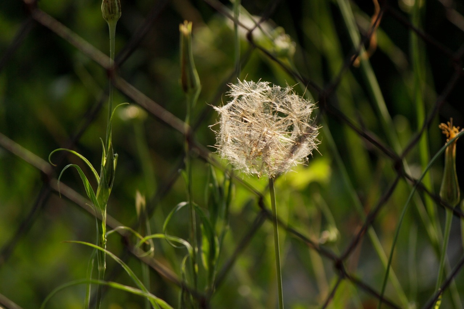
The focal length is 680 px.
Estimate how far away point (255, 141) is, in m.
0.429
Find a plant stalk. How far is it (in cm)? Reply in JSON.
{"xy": [276, 242], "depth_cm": 39.6}
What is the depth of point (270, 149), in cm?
42.4
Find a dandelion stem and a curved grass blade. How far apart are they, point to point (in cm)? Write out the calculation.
Dandelion stem: pixel (190, 192), depth ~ 45.5 cm
Curved grass blade: pixel (112, 285), depth ~ 38.2 cm
Gap in the image plane ~ 6.2 cm
Depth gap = 45.5 - 38.2 = 7.3 cm
Straight-line distance = sqrt(gap in the image plane**2 + depth gap**2) = sqrt(6.2**2 + 7.3**2) = 9.6 cm
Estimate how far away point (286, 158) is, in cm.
42.6
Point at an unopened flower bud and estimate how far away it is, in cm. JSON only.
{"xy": [449, 166], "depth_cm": 47.3}
